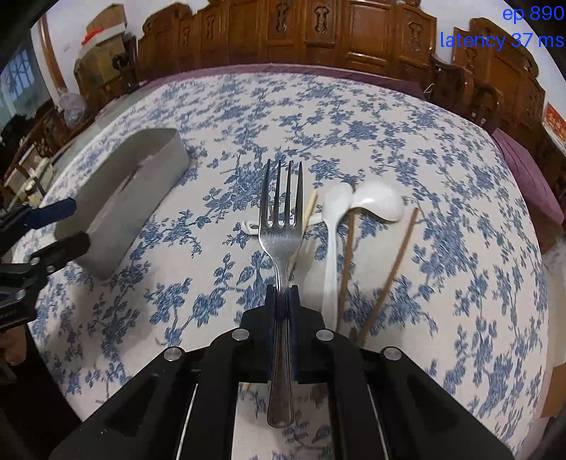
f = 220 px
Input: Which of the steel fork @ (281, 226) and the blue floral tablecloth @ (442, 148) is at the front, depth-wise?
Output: Of the steel fork @ (281, 226) and the blue floral tablecloth @ (442, 148), the one in front from the camera's view is the steel fork.
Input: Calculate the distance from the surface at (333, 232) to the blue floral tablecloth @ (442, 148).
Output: A string stretched from the surface at (333, 232) to the blue floral tablecloth @ (442, 148) would measure 28.6 cm.
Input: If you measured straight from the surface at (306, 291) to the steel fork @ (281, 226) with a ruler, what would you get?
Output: The surface at (306, 291) and the steel fork @ (281, 226) are 6.1 cm apart.
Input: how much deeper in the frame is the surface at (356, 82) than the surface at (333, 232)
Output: Depth-wise, the surface at (356, 82) exceeds the surface at (333, 232) by 24.1 cm.
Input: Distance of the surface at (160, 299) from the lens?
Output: From the lens, the surface at (160, 299) is about 17.4 cm away.
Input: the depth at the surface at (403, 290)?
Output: Seen from the camera, the surface at (403, 290) lies at a depth of 16.5 cm.
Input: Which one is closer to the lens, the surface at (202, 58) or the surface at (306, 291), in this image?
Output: From the camera's viewpoint, the closer of the surface at (202, 58) and the surface at (306, 291) is the surface at (306, 291).
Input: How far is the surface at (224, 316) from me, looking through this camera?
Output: The camera sees the surface at (224, 316) at a depth of 16.5 cm.
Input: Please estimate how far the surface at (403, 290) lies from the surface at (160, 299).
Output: The real-world distance between the surface at (403, 290) and the surface at (160, 299) is approximately 21.8 cm.
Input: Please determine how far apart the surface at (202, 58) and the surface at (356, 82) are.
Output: The surface at (202, 58) and the surface at (356, 82) sit about 120.7 cm from each other.
